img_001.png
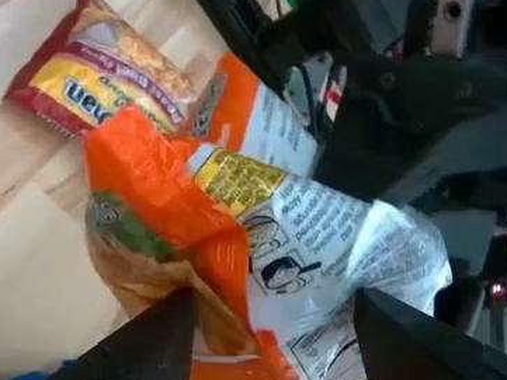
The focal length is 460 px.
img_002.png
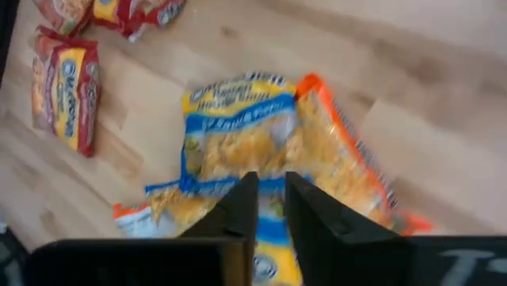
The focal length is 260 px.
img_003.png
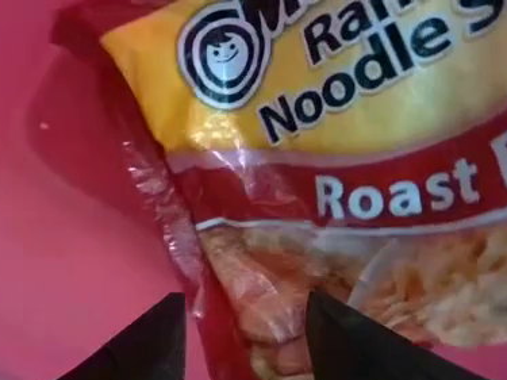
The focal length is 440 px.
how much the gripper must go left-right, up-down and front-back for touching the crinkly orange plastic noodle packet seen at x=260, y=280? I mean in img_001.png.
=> Left by 0.007 m, up by 0.013 m, back by 0.007 m
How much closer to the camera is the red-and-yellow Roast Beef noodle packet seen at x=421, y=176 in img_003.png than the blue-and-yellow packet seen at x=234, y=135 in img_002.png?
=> 0.106 m
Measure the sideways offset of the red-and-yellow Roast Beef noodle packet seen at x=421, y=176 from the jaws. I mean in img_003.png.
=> Right by 0.033 m
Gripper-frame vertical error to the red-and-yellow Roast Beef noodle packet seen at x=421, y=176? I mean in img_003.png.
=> Up by 0.036 m
